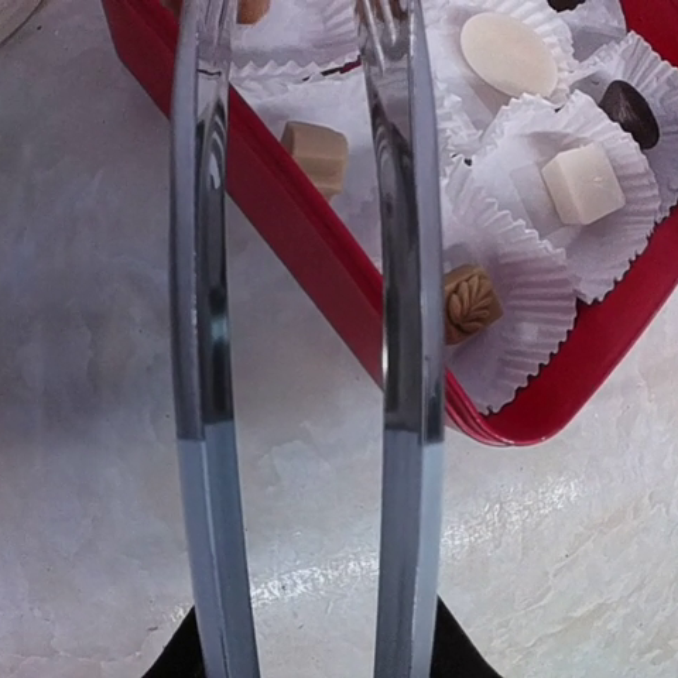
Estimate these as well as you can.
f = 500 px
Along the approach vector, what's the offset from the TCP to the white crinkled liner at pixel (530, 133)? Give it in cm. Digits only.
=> 11.3
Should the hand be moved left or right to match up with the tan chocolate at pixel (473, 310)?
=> right
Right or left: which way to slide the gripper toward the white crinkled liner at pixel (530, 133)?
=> right
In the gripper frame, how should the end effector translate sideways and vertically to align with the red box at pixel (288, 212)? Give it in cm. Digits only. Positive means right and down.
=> (-0.6, -6.4)
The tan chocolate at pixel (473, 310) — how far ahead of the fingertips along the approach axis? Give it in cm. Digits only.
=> 7.6
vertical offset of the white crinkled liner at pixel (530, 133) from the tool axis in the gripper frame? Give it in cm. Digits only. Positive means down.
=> -8.4
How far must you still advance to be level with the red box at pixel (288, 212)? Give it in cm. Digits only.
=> 5.0
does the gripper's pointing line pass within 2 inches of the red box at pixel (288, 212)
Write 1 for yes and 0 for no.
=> 0
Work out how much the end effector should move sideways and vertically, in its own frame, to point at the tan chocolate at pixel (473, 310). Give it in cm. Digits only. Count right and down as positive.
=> (5.0, -3.0)
